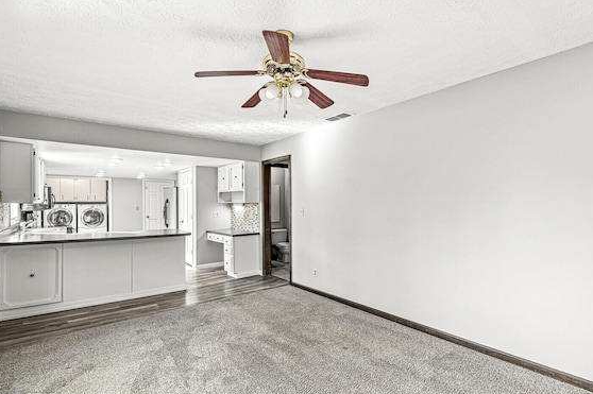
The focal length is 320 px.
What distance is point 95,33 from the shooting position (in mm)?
2248

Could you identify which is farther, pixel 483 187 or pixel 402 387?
pixel 483 187

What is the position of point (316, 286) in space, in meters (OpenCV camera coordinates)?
(0.31, 1.38, 4.95)

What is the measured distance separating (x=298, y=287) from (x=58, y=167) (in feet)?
18.9

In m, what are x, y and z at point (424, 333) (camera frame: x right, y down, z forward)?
(1.34, 1.44, 3.33)

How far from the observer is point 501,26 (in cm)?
217

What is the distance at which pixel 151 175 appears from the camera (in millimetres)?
8498

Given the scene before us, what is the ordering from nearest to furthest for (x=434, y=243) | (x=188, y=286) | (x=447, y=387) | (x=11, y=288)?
(x=447, y=387)
(x=434, y=243)
(x=11, y=288)
(x=188, y=286)

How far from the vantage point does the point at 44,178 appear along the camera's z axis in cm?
610

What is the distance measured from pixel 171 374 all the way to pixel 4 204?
3848 mm

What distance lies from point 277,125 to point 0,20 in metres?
3.08

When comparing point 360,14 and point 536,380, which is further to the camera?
point 536,380

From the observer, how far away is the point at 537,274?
2.60 metres

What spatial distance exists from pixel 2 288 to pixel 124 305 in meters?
1.34

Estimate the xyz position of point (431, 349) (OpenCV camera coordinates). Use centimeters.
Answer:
(126, 143, 295)

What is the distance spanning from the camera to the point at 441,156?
330 centimetres

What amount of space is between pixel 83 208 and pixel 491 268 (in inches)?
392

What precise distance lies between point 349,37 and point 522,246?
2211mm

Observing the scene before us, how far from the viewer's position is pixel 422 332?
335 centimetres

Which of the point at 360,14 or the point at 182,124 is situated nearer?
the point at 360,14

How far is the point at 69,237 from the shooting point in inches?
173

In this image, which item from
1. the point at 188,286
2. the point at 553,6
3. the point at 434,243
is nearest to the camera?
the point at 553,6

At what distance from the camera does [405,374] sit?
8.31 ft
